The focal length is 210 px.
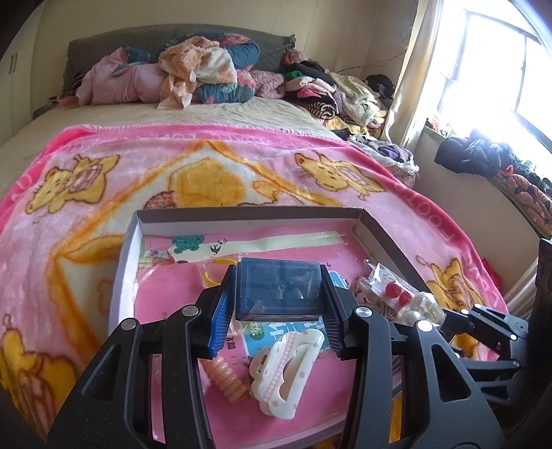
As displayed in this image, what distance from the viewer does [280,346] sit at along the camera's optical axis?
0.129m

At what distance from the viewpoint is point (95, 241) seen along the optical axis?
183mm

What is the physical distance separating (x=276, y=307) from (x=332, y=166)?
1.567ft

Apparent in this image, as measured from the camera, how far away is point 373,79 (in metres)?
1.563

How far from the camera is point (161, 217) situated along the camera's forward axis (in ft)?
0.676

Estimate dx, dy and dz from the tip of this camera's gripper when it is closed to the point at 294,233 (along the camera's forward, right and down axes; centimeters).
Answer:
(13.9, 2.4, -1.7)

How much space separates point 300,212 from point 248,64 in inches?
46.94

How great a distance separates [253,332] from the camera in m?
0.160

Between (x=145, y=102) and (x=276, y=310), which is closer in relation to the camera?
(x=276, y=310)

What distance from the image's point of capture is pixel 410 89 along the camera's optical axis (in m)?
1.238

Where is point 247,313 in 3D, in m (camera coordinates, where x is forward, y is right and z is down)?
(0.087, -0.012, 0.041)

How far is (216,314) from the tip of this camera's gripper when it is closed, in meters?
0.058

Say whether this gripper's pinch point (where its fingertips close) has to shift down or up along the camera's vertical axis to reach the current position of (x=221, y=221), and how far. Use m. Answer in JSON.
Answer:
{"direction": "up", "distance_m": 0.033}

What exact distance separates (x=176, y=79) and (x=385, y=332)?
3.673ft

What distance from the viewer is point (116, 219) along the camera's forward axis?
8.68 inches

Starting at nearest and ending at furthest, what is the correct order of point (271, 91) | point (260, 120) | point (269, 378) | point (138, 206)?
point (269, 378), point (138, 206), point (260, 120), point (271, 91)

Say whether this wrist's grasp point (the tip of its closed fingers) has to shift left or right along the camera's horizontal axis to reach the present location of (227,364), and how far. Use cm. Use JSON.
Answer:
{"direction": "left", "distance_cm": 3.5}

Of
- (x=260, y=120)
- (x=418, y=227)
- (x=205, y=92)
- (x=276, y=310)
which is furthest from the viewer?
(x=205, y=92)

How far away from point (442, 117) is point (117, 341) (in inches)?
90.68

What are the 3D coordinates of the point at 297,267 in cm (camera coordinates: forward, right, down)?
(10.4, 1.1, 2.4)

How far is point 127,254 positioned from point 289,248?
17.8cm

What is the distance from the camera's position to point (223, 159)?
15.77 inches

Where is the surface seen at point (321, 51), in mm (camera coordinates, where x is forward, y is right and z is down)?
(1723, 497, -1806)

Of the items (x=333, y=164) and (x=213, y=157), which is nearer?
(x=213, y=157)

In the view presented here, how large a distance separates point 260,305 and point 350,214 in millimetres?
239

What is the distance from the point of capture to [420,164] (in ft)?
4.754

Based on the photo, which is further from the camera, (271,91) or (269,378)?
(271,91)
